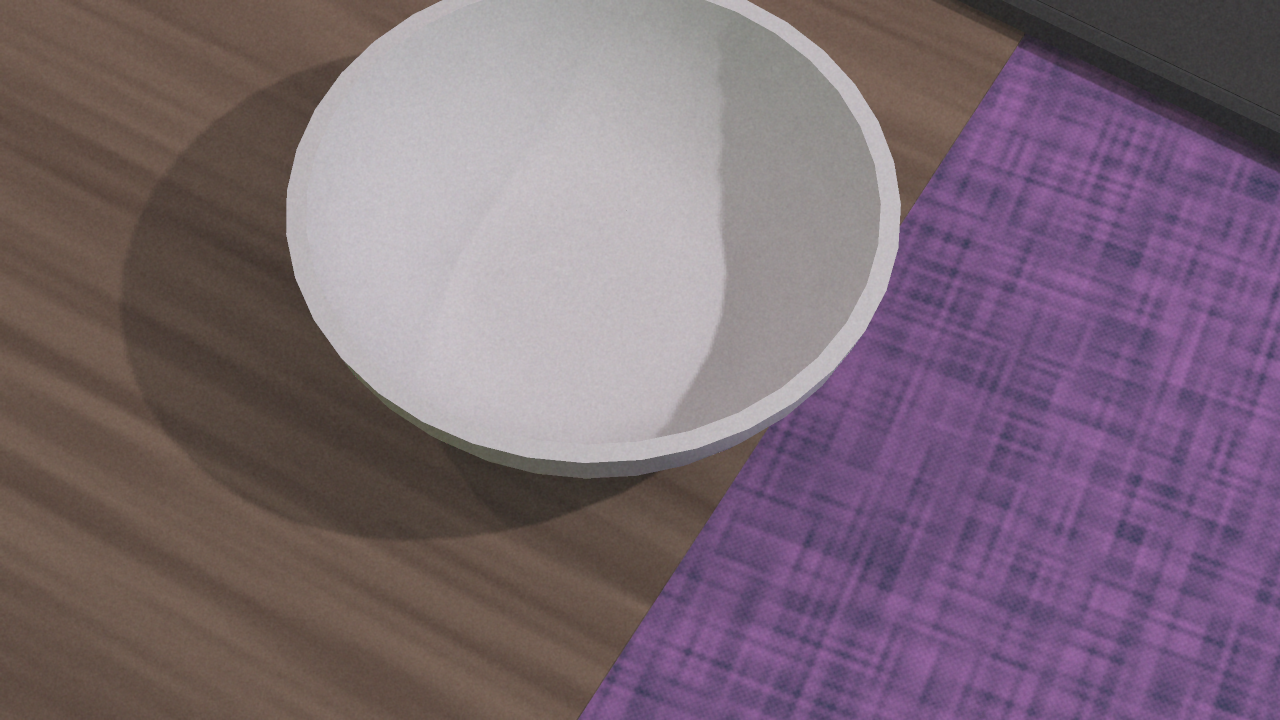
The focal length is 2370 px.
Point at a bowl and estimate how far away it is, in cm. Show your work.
Location: (593, 226)
Edges: (287, 239), (898, 239)
Size in the image = 898 − 287 = 611 px
Actual size ≈ 9.0 cm
Distance from the camera = focal length × actual size / size in the image = 2370 × 9.0 / 611 = 34.9 cm
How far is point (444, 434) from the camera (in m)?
0.334
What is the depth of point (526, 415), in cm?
36.2
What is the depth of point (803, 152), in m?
0.376
